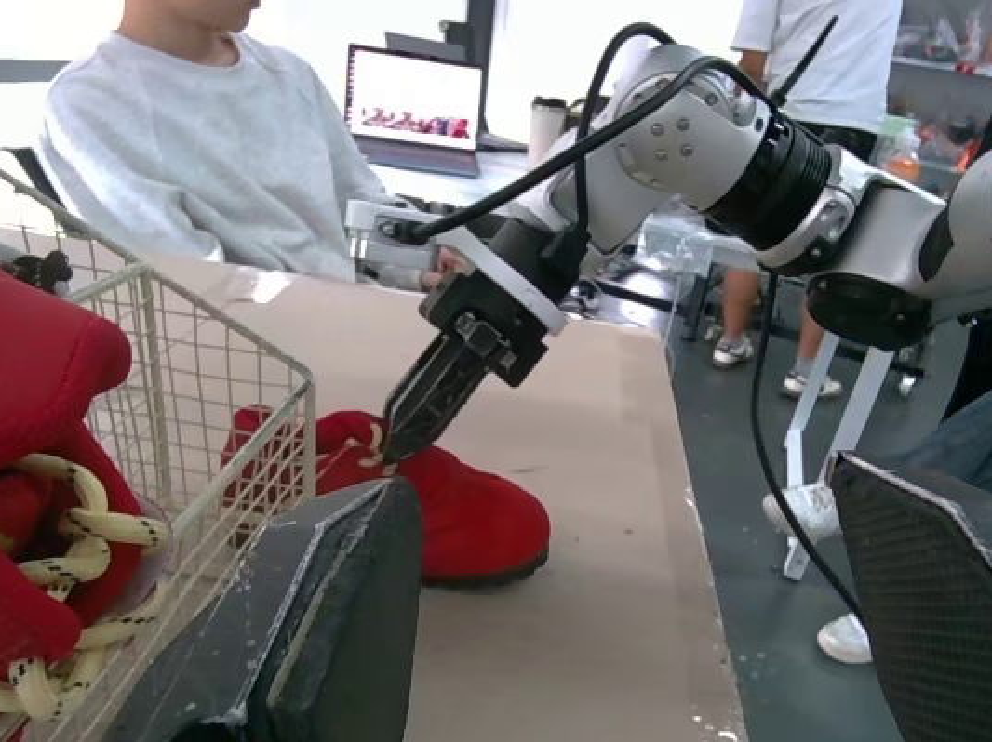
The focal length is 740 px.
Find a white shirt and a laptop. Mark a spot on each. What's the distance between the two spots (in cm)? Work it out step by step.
White shirt: at (237, 166), depth ≈ 96.7 cm
Laptop: at (414, 106), depth ≈ 156.9 cm
Gap in the image plane ≈ 37.5 cm
Depth gap = 156.9 - 96.7 = 60.2 cm
Distance = sqrt(gap in the image plane^2 + depth gap^2) = sqrt(37.5^2 + 60.2^2) = 70.9 cm
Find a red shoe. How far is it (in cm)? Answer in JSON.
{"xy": [484, 525], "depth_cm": 36.3}
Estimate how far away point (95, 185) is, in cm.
85.4
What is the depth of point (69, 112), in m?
0.841
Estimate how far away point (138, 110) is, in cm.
87.9
